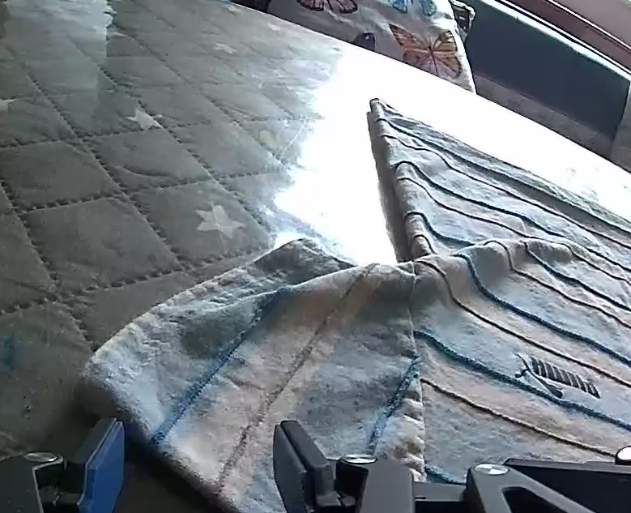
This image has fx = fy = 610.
farther object (the spot at <488, 12> | the spot at <614, 418>): the spot at <488, 12>
the spot at <432, 160> distance to camera: 0.427 m
3D distance between the spot at <405, 9> and the spot at <488, 12>: 0.418 m
the spot at <342, 468> depth value: 0.108 m
camera range to the spot at <128, 481>: 0.158 m
measured depth of the spot at <254, 190>: 0.312 m
camera range to the spot at <405, 9>: 1.587 m
